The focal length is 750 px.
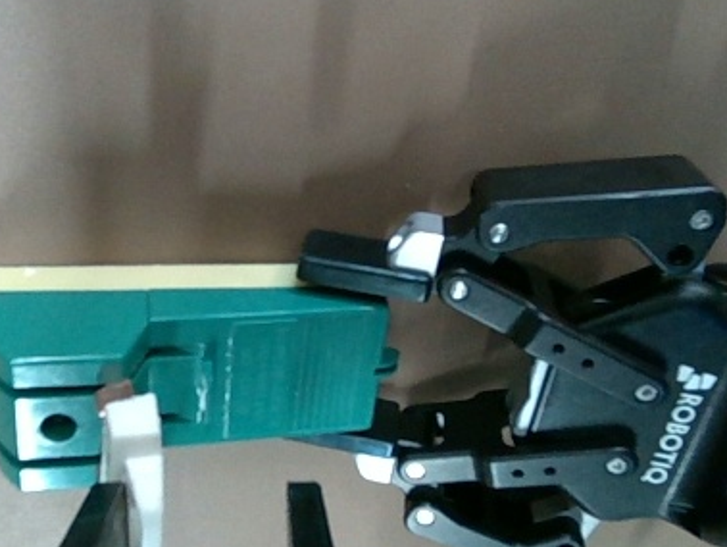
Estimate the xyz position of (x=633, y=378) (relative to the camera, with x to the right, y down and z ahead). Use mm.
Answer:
(71, 28, 209)

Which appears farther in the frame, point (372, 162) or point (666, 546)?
point (666, 546)

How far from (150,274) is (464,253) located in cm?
8.6

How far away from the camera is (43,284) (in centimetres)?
19.1

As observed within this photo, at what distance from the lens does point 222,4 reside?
0.606ft

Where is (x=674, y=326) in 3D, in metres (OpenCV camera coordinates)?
(0.081, 0.014, 0.208)

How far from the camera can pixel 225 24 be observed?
18.7 centimetres

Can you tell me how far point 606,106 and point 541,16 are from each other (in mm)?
37

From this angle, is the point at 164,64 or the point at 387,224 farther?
the point at 387,224

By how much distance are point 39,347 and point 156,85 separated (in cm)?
7.3

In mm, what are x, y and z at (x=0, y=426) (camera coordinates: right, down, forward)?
(-90, 38, 176)

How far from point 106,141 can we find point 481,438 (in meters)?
0.14

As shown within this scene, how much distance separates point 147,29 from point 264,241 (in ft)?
0.23

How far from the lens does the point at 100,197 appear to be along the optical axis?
19.7 cm

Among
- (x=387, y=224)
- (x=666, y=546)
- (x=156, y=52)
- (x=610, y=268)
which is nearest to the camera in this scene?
(x=156, y=52)

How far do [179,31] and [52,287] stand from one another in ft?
0.25

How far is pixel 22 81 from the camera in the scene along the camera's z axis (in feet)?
0.58

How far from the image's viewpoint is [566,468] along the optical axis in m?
0.22

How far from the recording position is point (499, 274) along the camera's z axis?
0.20m

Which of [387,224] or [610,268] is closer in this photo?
[387,224]

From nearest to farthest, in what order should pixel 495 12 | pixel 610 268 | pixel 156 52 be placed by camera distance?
pixel 156 52 < pixel 495 12 < pixel 610 268

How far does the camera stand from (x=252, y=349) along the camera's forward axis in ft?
0.66

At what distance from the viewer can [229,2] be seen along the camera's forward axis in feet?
0.61
